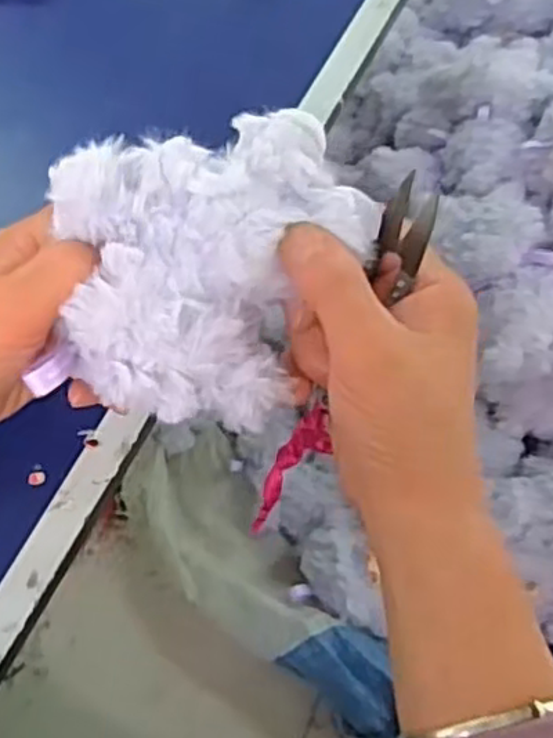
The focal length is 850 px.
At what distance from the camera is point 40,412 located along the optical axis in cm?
40.2

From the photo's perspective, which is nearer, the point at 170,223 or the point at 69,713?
the point at 170,223

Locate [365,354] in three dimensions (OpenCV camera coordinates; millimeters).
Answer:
(30, -5, 308)

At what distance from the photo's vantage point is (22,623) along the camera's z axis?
14.35 inches

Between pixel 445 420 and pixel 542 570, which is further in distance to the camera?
pixel 542 570

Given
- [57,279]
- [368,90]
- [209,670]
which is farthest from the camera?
[368,90]

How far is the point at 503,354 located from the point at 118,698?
0.51m

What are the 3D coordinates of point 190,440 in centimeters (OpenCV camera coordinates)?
(-9.8, 7.8, 93.4)

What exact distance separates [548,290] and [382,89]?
35.5 cm

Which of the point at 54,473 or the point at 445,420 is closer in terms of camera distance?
the point at 445,420

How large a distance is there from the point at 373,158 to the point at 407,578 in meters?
0.68

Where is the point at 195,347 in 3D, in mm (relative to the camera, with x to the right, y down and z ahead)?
(-32, -8, 328)

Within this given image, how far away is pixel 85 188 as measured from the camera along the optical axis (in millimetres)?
315

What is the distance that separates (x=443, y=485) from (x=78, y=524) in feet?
0.55

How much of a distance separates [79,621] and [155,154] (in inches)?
26.44

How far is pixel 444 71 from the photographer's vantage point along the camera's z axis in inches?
38.03

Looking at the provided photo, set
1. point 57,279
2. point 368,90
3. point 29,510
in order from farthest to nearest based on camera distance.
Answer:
point 368,90 → point 29,510 → point 57,279

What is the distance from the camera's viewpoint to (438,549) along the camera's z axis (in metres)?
0.32

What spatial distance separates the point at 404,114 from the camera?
100.3 cm

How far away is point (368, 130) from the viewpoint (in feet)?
3.48

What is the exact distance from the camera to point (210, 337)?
328 millimetres

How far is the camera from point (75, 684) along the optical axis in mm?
858

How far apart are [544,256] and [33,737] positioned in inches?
27.11
